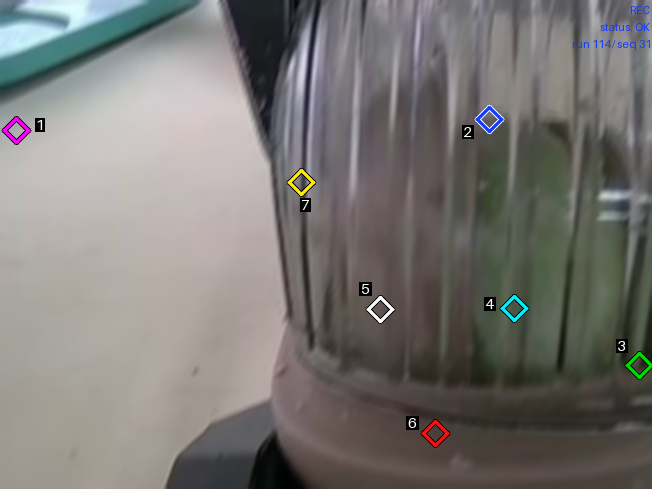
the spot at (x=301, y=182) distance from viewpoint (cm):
6.8
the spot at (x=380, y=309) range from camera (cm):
6.4
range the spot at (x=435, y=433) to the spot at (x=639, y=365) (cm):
1.6
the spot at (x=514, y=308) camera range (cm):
6.0
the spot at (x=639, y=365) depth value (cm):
6.2
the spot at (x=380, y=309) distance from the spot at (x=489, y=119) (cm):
1.5
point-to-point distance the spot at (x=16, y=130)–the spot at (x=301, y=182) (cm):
31.8
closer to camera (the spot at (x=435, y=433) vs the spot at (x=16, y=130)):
spot at (x=435, y=433)
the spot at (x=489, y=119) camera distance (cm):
6.1
